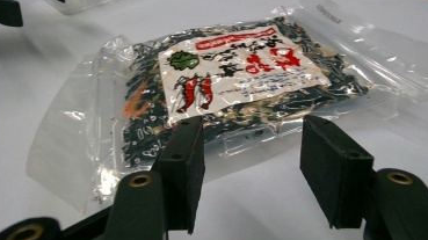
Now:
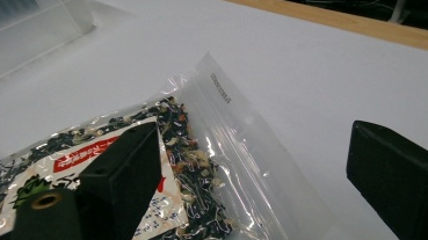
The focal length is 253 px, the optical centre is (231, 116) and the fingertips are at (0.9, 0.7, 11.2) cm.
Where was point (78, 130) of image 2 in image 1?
[207, 28]
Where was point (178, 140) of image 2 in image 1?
[302, 39]
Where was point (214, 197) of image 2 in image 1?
[347, 72]
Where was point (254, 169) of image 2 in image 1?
[376, 59]
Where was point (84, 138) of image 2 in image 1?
[214, 33]
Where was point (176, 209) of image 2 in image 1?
[318, 75]
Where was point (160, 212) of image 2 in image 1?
[305, 75]
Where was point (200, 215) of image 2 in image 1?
[339, 80]
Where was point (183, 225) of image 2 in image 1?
[326, 84]
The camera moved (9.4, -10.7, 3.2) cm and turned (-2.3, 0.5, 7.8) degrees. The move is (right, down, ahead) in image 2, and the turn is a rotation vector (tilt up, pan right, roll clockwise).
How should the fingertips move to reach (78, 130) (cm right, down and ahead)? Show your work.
Same point in image 1: (207, 28)
Lens distortion: small
Without the rotation = (207, 28) rotated by (2.3, -0.5, -7.8) degrees = (192, 21)
Disparity in x = 192 - 78 = 114 px
Pixels from centre = 192 - 231 = -39 px
Depth = (focal length * move right - pixels from centre * move ahead) / disparity = (253 * 9.4 - (-39) * 3.2) / 114 = (2378.2 - (-124.8)) / 114 = 2503 / 114 = 22.0 cm
Right of the camera ≈ -13.5 cm
Down from the camera ≈ 1.2 cm
Offset = (right, down, depth) - fingertips = (-13.5, 1.2, 22.0) - (0.9, 0.7, 11.2) = (-14.4, 0.5, 10.8) cm
Between the fingers? no
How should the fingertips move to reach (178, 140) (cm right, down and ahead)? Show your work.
Same point in image 1: (302, 39)
Lens distortion: small
Without the rotation = (302, 39) rotated by (2.3, -0.5, -7.8) degrees = (289, 19)
Disparity in y = 19 - 140 = -121 px
Pixels from centre = 19 - 116 = -97 px
Depth = (focal length * move down - pixels from centre * move ahead) / disparity = (253 * (-10.7) - (-97) * 3.2) / (-121) = (-2707.1 - (-310.4)) / (-121) = -2396.7 / (-121) = 19.8 cm
Right of the camera = (x - centre x) * depth / focal length = (178 - 231) * 19.8 / 253 = -4.1 cm
Down from the camera = (y - centre y) * depth / focal length = (140 - 116) * 19.8 / 253 = 1.9 cm
Offset = (right, down, depth) - fingertips = (-4.1, 1.9, 19.8) - (0.9, 0.7, 11.2) = (-5.0, 1.2, 8.6) cm
Between the fingers? no
